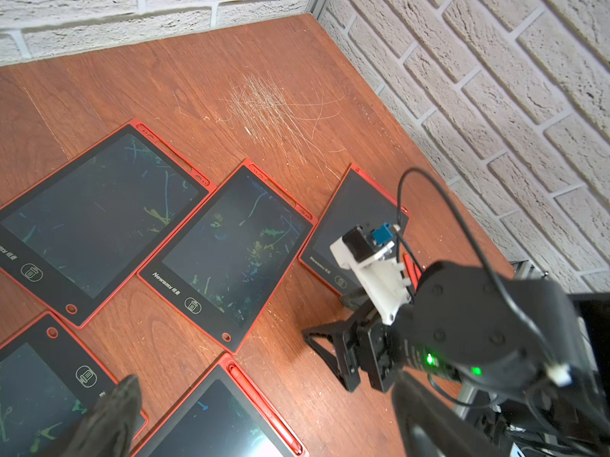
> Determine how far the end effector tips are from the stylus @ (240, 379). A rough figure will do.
0.22 m away.
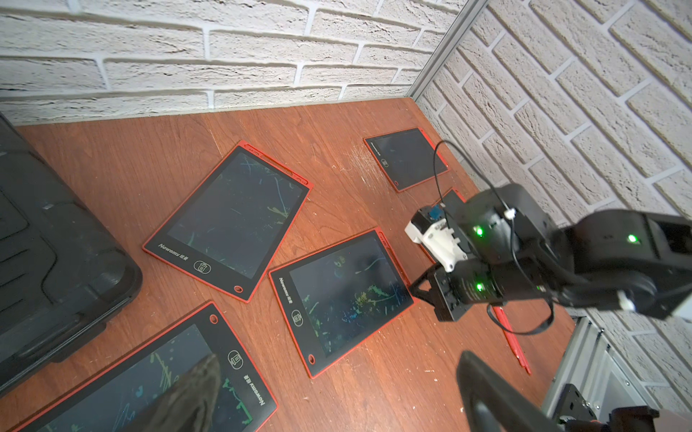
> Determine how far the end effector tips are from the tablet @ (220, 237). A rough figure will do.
0.30 m away.
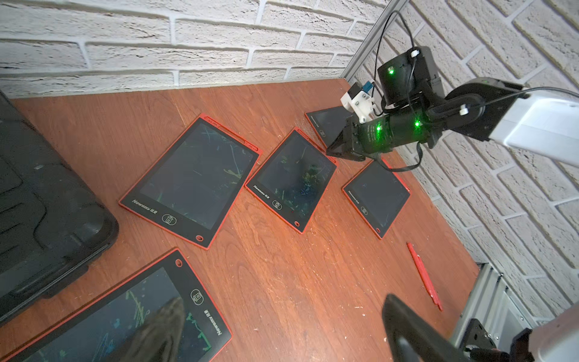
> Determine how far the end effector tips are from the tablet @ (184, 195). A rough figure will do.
0.30 m away.
